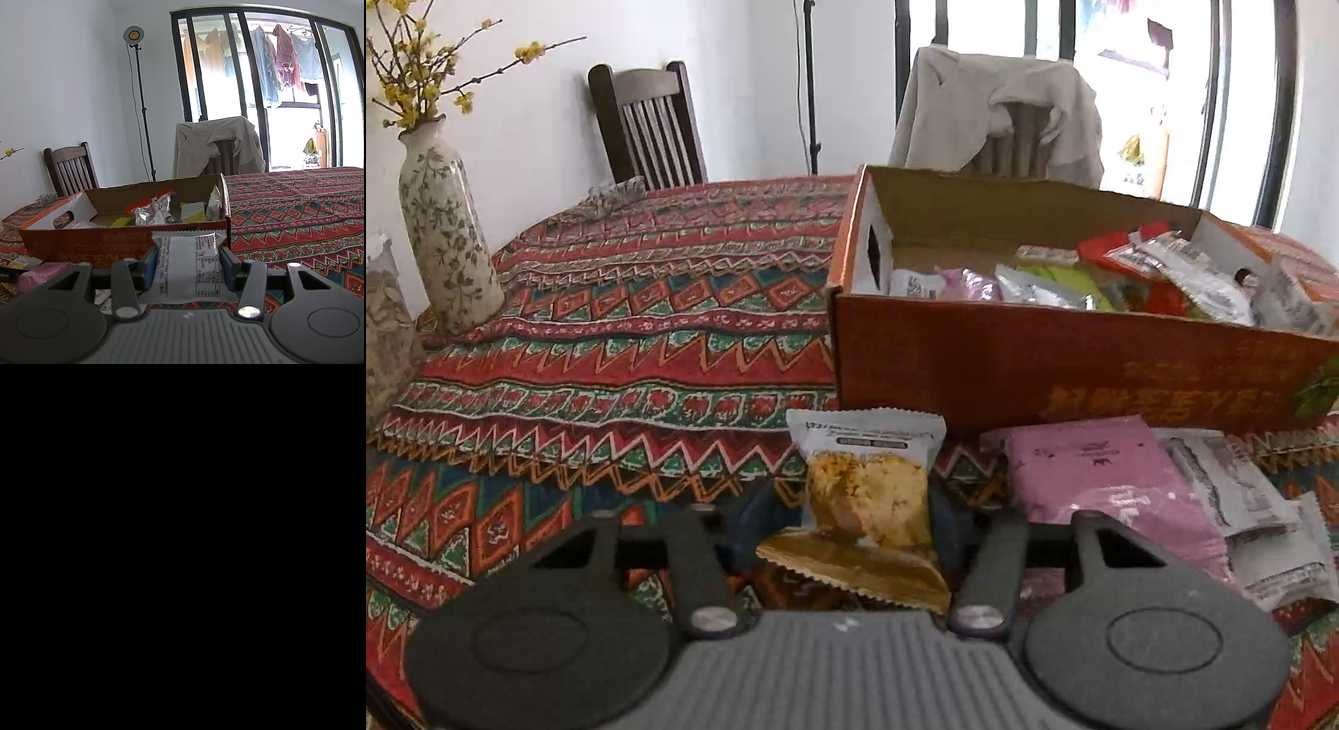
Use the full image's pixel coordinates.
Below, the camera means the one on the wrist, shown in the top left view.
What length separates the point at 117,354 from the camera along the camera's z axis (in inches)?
1.37

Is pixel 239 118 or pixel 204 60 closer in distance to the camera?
pixel 239 118

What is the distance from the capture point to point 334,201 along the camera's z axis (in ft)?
1.164

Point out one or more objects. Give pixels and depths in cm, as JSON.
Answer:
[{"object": "silver printed packet", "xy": [188, 266], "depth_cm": 11.2}]

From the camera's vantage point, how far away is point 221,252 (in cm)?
11.4

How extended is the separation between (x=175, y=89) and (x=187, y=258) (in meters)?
2.038

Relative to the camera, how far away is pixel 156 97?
6.249 ft

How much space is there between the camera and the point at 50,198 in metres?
0.726

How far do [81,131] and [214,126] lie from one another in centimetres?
84.6

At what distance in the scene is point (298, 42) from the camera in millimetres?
2186

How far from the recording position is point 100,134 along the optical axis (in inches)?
58.35

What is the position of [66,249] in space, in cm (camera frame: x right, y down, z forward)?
(-15.9, 8.8, 24.2)

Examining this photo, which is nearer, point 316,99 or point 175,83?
point 175,83

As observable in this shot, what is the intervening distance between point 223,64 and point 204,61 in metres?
0.313

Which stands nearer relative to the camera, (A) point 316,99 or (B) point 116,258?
(B) point 116,258

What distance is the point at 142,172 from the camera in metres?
2.031

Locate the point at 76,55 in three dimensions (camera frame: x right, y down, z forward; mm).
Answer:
(-739, -904, 1119)

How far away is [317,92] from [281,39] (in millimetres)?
1410
